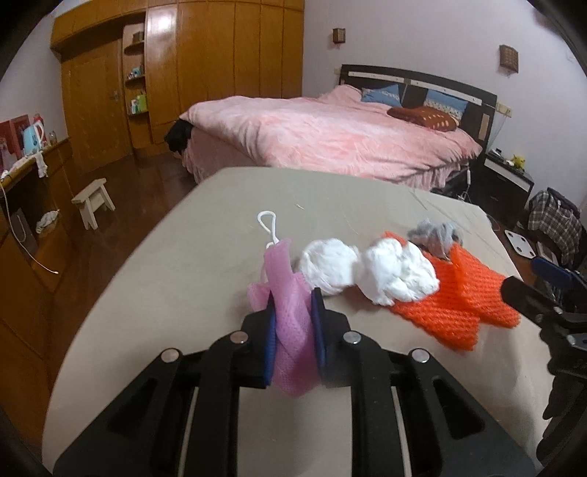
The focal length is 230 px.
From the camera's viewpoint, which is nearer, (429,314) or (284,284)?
(284,284)

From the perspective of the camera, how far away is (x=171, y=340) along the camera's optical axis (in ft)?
0.53

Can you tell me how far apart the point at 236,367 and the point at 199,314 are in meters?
0.14

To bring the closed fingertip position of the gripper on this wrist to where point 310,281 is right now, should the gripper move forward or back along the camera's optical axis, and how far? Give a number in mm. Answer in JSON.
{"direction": "forward", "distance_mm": 60}

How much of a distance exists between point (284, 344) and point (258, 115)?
0.75m

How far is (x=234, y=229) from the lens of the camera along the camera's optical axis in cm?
28.8

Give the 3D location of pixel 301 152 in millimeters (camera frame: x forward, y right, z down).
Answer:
(533, 16, -218)

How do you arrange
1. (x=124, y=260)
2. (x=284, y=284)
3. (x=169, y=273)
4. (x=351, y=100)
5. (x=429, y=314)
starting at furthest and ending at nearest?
(x=351, y=100), (x=124, y=260), (x=169, y=273), (x=429, y=314), (x=284, y=284)

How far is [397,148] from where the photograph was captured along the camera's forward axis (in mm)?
703

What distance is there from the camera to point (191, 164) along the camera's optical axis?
1347mm

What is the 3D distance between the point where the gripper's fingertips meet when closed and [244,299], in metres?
0.09

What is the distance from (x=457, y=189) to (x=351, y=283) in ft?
5.51

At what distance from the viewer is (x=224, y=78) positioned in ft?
7.59

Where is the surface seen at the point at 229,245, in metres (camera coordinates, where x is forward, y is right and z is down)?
(0.262, -0.079, 0.006)

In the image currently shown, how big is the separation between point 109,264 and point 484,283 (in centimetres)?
142.8

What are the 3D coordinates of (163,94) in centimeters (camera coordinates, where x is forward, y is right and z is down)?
(195.9, -159.9, -176.7)

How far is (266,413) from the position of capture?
0.404 ft

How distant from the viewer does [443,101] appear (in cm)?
144.3

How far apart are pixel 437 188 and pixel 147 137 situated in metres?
3.17

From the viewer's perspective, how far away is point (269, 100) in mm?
1509

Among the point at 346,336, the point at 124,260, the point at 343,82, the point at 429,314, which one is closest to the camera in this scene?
the point at 346,336

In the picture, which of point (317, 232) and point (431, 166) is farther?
point (431, 166)

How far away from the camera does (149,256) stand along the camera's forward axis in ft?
0.80

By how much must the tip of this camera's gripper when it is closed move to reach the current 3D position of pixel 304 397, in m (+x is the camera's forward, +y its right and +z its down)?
(0.004, 0.007, 0.079)

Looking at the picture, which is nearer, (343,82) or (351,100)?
(351,100)

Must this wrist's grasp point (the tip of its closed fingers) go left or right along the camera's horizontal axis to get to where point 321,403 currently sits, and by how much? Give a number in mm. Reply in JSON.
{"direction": "right", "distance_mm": 20}

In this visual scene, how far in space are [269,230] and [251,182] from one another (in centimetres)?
15.2
